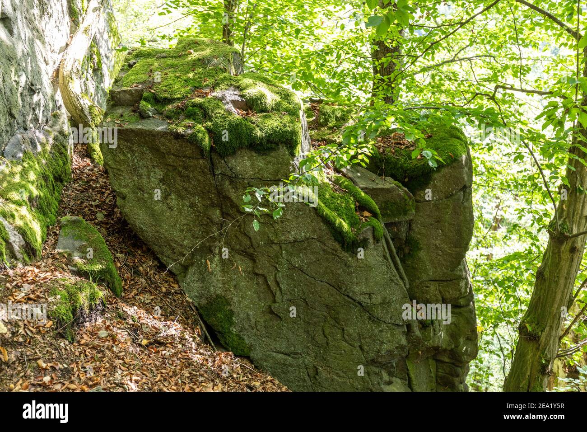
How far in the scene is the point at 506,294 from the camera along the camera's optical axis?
9164mm

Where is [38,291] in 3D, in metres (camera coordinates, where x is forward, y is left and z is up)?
(4.70, 2.81, -0.83)

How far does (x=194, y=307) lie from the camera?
21.7ft

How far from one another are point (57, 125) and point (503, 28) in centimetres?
1053

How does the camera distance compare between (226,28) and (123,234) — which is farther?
(226,28)

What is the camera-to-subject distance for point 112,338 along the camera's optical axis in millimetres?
5047

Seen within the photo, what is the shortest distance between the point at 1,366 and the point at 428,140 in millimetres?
7525

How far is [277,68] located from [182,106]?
19.5 ft

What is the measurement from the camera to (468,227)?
8211mm

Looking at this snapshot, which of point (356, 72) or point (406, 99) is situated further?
point (406, 99)

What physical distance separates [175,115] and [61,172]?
221 centimetres

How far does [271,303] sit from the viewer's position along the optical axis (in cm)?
672

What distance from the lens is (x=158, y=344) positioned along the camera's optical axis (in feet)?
18.3

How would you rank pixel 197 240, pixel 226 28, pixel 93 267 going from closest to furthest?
pixel 93 267
pixel 197 240
pixel 226 28

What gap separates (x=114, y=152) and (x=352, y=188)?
3906mm

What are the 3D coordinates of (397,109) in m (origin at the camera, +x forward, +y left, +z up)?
(5.65, -1.37, 1.41)

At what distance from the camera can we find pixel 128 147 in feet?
20.7

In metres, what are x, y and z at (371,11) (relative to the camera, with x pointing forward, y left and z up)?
(10.64, -1.95, 5.08)

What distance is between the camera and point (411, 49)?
8.98 m

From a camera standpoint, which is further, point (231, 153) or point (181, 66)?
point (181, 66)

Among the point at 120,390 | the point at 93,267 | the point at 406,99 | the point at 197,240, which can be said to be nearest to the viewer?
the point at 120,390

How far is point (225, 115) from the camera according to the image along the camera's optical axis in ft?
22.0

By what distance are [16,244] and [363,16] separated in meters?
7.38
